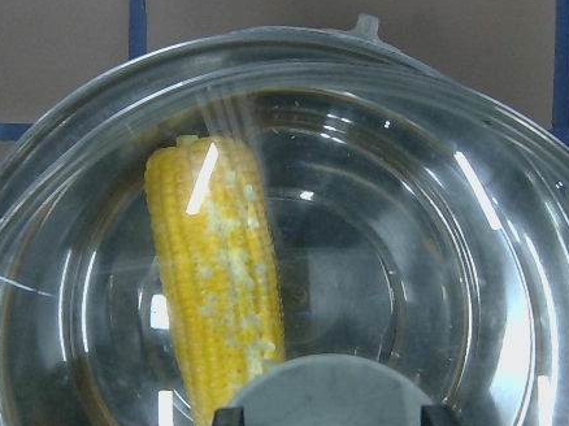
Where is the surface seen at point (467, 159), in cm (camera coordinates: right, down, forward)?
(6.9, -2.0, 22.8)

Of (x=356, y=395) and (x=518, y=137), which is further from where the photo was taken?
(x=518, y=137)

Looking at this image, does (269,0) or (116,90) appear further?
(269,0)

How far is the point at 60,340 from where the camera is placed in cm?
25.2

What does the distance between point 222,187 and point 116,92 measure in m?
0.059

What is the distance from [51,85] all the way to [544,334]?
28.3cm

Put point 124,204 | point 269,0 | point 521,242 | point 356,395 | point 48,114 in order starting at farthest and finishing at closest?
point 269,0, point 124,204, point 521,242, point 48,114, point 356,395

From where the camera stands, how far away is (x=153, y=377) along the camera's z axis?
0.294m

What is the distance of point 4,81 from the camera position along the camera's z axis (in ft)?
1.122

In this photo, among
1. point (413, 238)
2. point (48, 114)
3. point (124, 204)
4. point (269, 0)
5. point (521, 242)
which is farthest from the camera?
point (269, 0)

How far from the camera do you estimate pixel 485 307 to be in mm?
264

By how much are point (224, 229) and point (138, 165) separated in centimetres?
4.3

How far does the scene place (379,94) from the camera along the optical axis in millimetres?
215

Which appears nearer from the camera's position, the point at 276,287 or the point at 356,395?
the point at 356,395

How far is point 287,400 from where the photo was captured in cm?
15.5

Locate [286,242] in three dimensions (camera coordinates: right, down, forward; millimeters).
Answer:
(1, 15, 305)

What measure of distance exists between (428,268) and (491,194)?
65mm

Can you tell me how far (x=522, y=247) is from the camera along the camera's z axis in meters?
0.232

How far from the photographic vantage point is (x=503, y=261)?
244mm

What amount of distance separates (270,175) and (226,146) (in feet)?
0.139

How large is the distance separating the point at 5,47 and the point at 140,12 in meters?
0.079

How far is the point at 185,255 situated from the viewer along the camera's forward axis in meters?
0.251

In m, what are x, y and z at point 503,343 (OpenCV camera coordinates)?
(0.093, 0.055, 0.255)
